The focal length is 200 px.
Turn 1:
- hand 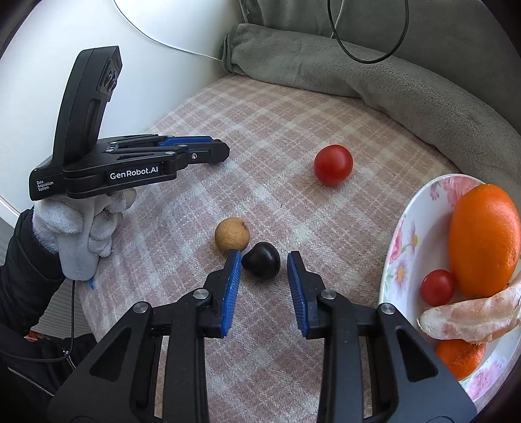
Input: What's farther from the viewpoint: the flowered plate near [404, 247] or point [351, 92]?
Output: point [351, 92]
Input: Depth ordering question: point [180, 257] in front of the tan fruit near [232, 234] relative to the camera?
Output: no
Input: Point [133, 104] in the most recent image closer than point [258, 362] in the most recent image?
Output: no
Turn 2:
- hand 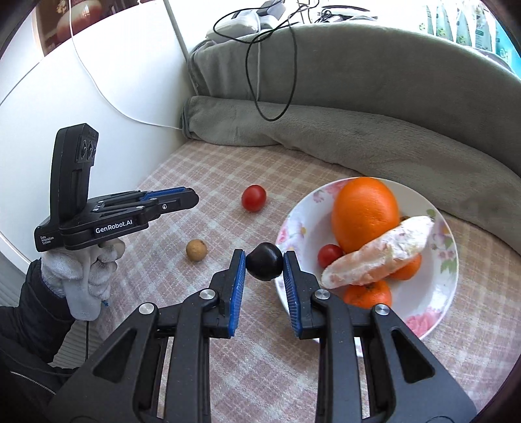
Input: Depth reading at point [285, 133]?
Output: 29.0 cm
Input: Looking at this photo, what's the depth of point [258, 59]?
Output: 26.9 cm
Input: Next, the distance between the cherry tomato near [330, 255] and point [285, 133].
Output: 19.9 cm
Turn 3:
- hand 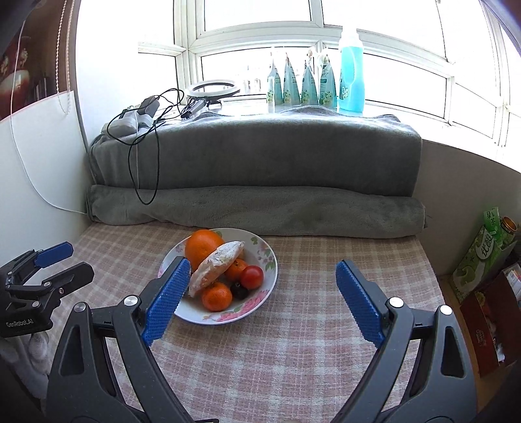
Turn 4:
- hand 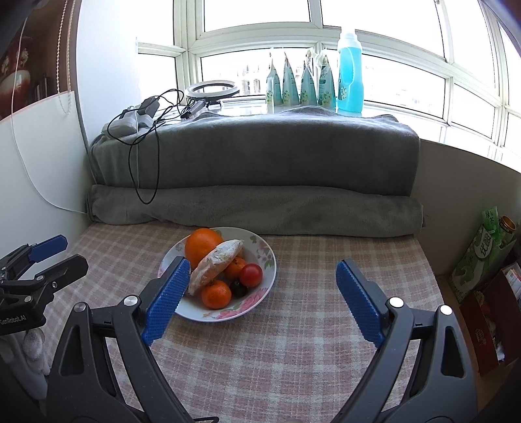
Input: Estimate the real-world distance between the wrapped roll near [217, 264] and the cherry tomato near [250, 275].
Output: 4.8 cm
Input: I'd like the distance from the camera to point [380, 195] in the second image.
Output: 14.4 cm
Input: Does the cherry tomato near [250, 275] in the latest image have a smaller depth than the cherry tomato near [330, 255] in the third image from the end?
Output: no
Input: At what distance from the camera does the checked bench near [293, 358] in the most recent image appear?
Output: 18.4 cm
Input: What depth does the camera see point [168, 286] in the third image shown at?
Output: 8.3 cm
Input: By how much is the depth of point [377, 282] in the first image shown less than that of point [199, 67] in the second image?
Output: 24.8 cm
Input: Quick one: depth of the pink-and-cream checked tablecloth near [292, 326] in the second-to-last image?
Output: 22.5 cm
